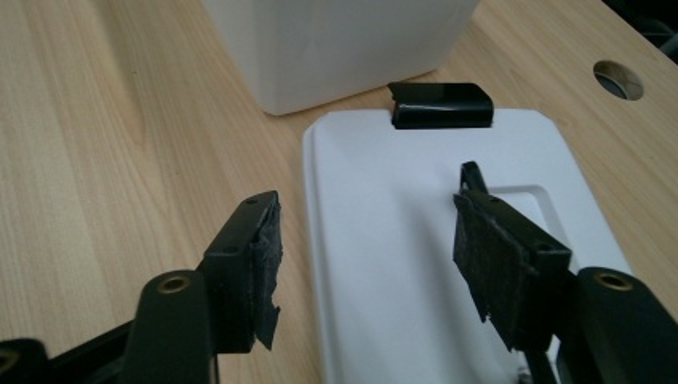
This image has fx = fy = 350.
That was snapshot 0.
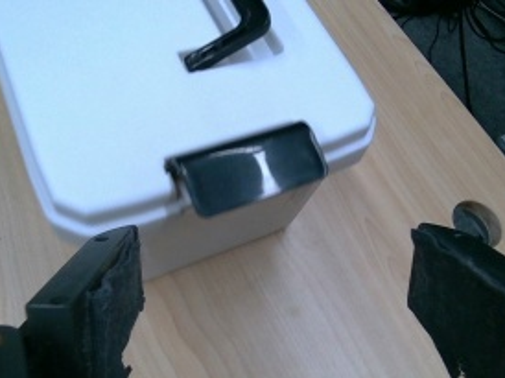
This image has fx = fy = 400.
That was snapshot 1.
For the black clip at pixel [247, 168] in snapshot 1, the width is 31 mm.
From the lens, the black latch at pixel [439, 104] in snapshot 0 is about 215 mm away.
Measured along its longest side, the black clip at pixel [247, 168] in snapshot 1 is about 68 mm.
